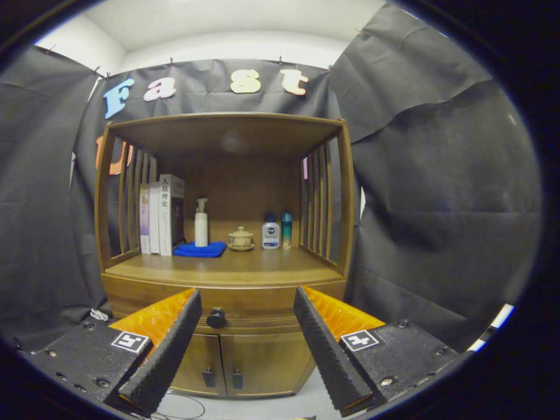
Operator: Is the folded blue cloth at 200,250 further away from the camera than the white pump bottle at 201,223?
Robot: No.
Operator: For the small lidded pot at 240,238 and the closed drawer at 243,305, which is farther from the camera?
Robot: The small lidded pot.
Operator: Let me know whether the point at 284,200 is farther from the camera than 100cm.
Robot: No.
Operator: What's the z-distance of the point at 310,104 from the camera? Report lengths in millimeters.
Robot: 1132mm.
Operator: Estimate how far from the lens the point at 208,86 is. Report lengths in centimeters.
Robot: 100.4cm.
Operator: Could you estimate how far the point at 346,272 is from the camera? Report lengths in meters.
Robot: 0.397m.
